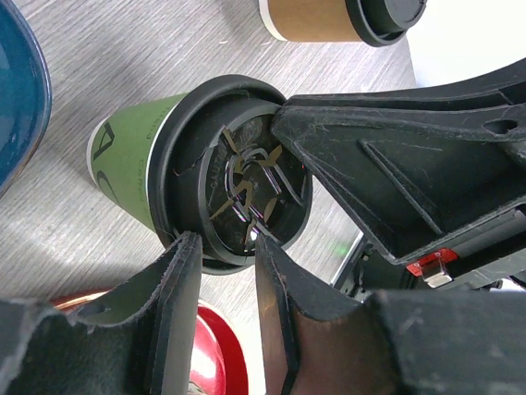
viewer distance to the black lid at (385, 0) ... 23 cm
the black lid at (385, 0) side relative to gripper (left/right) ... Right
